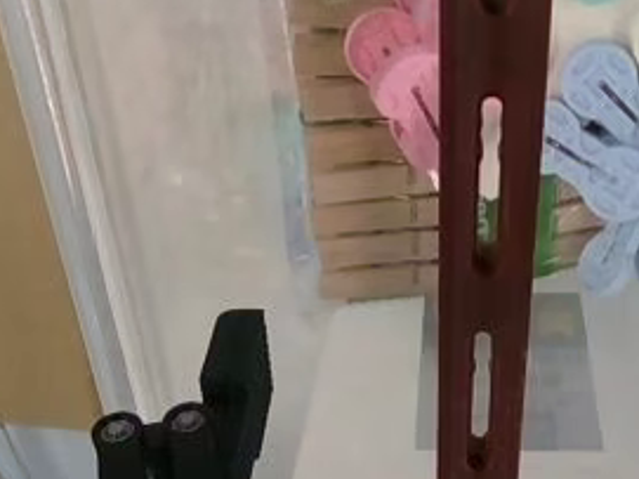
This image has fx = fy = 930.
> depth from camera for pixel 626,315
~34.4 cm
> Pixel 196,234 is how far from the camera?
~39.7 cm
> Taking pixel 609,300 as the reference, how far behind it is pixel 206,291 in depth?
~6.0 cm
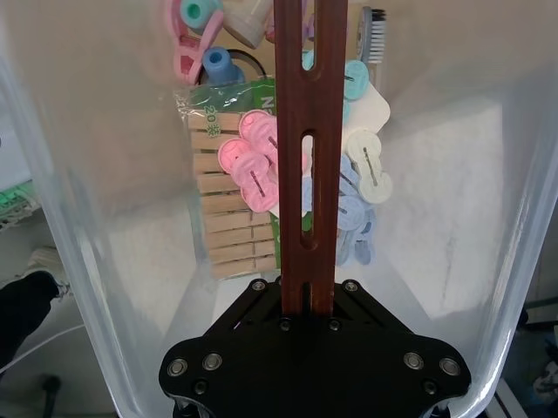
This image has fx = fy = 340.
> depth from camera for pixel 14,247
~109.9 cm
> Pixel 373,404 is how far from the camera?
~9.8 cm
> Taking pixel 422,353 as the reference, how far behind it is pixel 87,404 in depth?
~143.4 cm
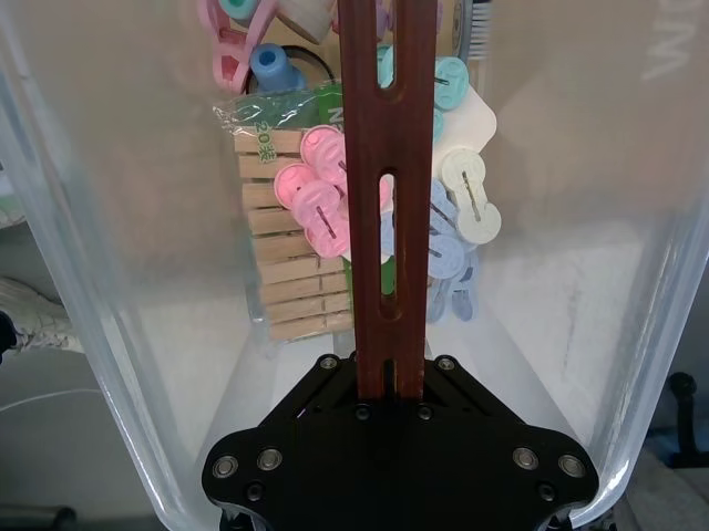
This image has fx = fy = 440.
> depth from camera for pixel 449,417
~12.2 cm
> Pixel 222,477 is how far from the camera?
~10.7 cm
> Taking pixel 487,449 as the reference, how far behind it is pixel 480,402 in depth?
~2.4 cm
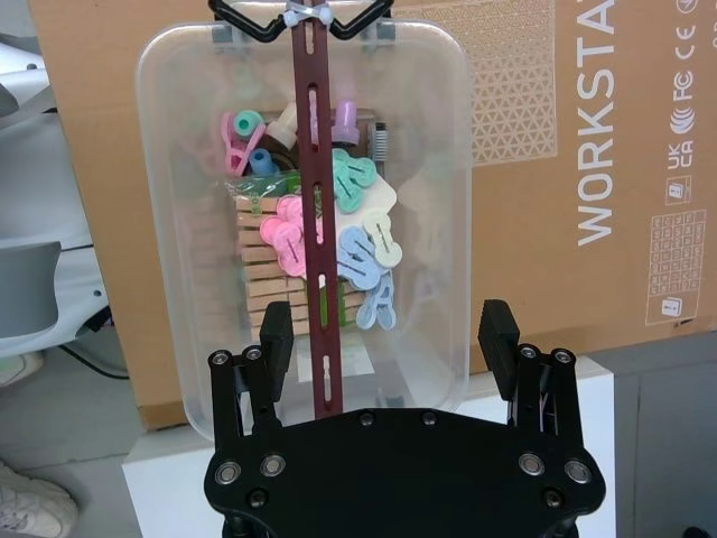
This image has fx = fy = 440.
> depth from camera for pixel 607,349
~49.4 cm
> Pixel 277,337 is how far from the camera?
~16.1 cm
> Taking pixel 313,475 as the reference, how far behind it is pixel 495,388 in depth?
~34.0 cm
